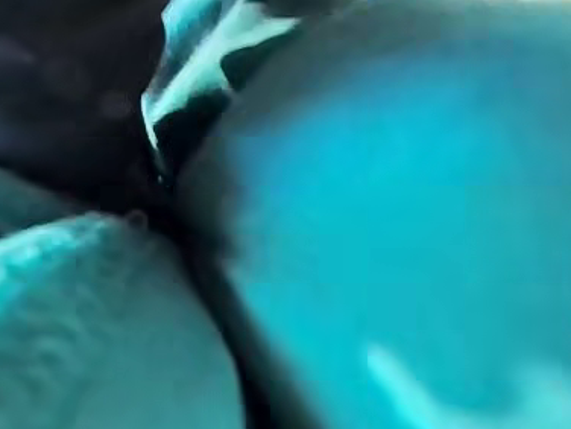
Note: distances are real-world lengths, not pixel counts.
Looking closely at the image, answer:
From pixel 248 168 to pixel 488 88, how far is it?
2.6 centimetres

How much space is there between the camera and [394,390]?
1.85 inches

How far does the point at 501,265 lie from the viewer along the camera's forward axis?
1.75 inches

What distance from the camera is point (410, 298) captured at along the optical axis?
47mm

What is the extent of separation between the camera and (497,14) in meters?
0.046

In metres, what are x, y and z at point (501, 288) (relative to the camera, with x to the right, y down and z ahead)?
(0.019, 0.006, 0.044)

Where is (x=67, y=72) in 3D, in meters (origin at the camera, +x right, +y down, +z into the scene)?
(-0.025, -0.016, 0.052)

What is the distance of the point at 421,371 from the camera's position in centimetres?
4.6

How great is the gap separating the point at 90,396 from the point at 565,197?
0.144 ft

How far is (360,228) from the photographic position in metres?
0.048

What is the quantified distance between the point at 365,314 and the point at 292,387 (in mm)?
11

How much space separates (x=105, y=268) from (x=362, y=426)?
30mm

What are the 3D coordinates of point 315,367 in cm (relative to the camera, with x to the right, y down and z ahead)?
(0.3, 1.5, 4.9)

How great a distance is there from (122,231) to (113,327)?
0.045ft

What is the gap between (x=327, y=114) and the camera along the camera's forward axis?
2.02 inches

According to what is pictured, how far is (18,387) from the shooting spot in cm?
3.7

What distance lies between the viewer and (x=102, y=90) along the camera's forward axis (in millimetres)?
55
